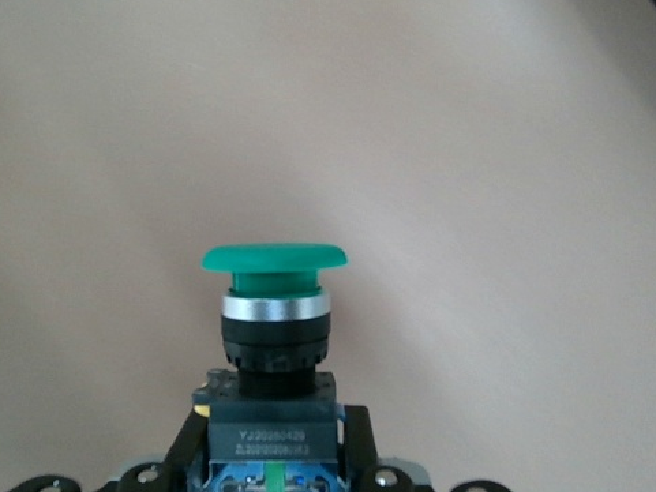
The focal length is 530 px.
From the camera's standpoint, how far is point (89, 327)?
14.22 inches

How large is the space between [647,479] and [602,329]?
10.0 centimetres

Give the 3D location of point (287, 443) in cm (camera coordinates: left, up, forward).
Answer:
(1.0, -4.8, 12.8)

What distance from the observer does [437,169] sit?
1.151ft

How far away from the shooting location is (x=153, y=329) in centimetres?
35.9

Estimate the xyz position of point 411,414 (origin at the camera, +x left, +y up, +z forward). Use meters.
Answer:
(-0.055, -0.111, 0.348)

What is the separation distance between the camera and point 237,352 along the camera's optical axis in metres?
0.131

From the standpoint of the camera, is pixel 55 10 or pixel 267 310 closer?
pixel 267 310

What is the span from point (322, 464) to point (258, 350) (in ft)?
0.105

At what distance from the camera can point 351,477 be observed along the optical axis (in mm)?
121

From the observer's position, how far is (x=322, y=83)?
356mm

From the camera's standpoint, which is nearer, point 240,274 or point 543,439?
point 240,274

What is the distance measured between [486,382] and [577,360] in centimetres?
6.0

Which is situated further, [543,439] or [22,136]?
[22,136]

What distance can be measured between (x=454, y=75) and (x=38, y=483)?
325mm

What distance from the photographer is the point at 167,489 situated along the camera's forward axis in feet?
0.370

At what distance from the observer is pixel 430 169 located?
0.351 meters

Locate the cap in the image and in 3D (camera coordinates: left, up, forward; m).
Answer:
(276, 259), at (0.012, -0.003, 0.125)
